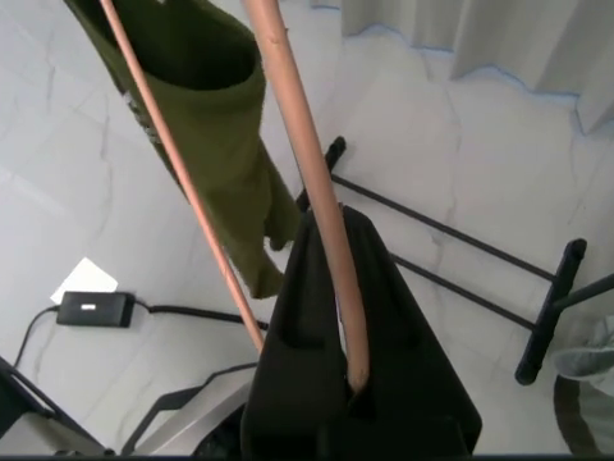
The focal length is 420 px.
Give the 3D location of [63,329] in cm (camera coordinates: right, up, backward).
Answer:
(-72.1, -29.2, -119.9)

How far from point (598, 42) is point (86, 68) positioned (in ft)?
5.618

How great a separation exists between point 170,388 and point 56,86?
125.1 cm

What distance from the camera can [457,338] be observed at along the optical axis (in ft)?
3.510

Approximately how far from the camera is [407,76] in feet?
4.576

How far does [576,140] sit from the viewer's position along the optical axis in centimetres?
123.8

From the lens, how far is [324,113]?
1.381 meters

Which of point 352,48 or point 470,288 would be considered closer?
point 470,288

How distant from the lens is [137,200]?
1.339 meters

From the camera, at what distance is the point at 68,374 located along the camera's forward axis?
114.7cm

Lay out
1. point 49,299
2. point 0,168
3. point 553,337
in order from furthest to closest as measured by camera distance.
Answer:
point 0,168 → point 49,299 → point 553,337

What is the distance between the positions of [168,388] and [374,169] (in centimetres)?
86.2

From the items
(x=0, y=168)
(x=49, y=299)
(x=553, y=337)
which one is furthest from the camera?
(x=0, y=168)

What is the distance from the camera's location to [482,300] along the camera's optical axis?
1.089 metres

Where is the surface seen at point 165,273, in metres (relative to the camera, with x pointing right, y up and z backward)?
(-0.427, -0.128, -1.235)

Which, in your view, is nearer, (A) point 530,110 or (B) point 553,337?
(B) point 553,337

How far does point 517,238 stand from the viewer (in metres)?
1.150

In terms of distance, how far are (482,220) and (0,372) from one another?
3.711ft

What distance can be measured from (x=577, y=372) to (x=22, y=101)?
192.9 cm

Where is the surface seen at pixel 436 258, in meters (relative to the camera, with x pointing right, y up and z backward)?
(0.356, -0.075, -1.154)

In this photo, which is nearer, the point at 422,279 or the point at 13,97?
the point at 422,279

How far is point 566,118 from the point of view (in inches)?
49.94

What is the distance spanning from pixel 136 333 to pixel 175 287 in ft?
0.554
